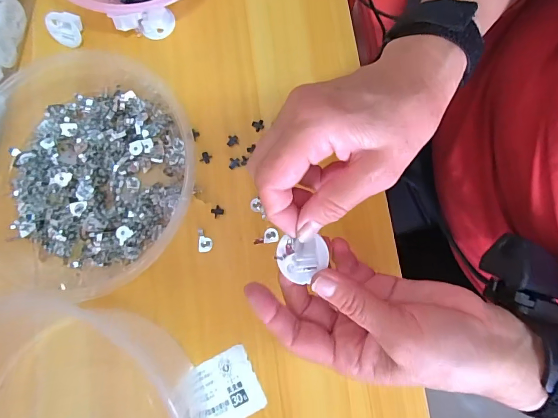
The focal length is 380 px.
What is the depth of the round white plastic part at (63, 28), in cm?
35.0
